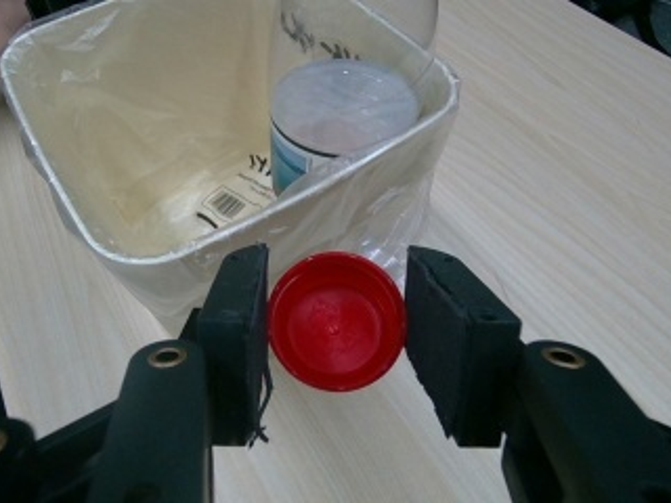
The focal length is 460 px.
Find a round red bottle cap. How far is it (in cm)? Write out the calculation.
Location: (336, 315)
Endpoints: (337, 252), (337, 390)
Apparent size = 390 − 252 = 138 px
Actual size ≈ 2.8 cm
Distance from the camera = focal length × actual size / apparent size = 460 × 2.8 / 138 = 9.3 cm
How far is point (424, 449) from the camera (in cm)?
24.1
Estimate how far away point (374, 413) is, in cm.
25.2
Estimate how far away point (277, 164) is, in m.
0.203
